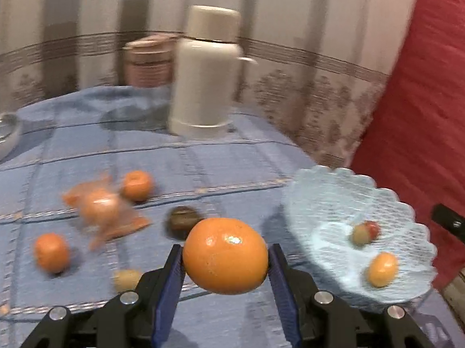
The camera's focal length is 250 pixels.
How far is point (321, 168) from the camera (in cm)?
32.7
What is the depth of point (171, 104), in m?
0.447
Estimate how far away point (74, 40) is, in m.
0.437
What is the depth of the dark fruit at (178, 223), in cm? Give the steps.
Real span ≈ 4.2 cm
Edges: (168, 235), (192, 207)
Span in pixels = √((192 − 168)² + (235 − 207)²) = 37 px
Depth = focal length × real span ÷ span in pixels = 250 × 4.2 ÷ 37 = 28.4 cm
